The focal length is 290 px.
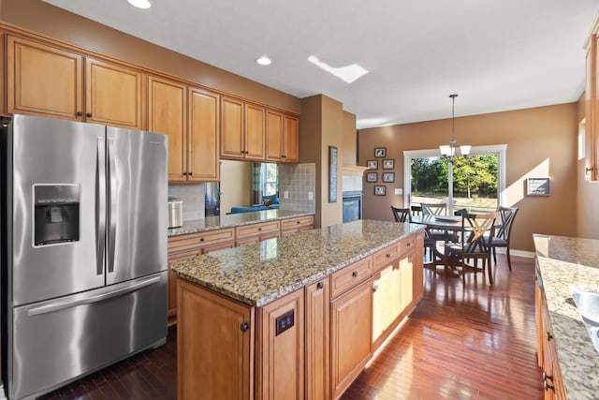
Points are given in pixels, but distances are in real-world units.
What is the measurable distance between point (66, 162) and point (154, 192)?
606 mm

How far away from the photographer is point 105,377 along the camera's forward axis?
2.05 metres

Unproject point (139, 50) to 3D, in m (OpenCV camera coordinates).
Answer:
(-1.52, -1.42, 2.75)

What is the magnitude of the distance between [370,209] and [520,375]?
5245mm

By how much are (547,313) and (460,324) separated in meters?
1.84

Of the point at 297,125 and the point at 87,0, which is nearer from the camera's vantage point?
the point at 87,0

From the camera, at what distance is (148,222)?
229cm

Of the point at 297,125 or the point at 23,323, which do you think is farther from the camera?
the point at 297,125

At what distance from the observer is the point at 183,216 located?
3.46m

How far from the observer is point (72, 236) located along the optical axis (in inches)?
75.6

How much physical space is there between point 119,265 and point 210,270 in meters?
1.10

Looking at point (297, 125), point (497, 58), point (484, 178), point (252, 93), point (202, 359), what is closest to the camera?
point (202, 359)

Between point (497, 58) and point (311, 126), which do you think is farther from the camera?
point (311, 126)

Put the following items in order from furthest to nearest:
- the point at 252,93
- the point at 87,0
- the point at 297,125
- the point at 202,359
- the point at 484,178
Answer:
the point at 484,178
the point at 297,125
the point at 252,93
the point at 87,0
the point at 202,359

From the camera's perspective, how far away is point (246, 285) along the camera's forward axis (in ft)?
4.12

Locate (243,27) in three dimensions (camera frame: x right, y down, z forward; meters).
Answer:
(-0.49, -1.53, 2.56)

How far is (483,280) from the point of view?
398 centimetres

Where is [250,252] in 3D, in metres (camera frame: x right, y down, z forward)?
(-0.32, 0.34, 1.87)

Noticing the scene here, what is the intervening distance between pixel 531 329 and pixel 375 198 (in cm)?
462

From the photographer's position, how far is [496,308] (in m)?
3.10

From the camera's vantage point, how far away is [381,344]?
7.07 ft

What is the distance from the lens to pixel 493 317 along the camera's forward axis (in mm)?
2900

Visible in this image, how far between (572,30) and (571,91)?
2.36 m
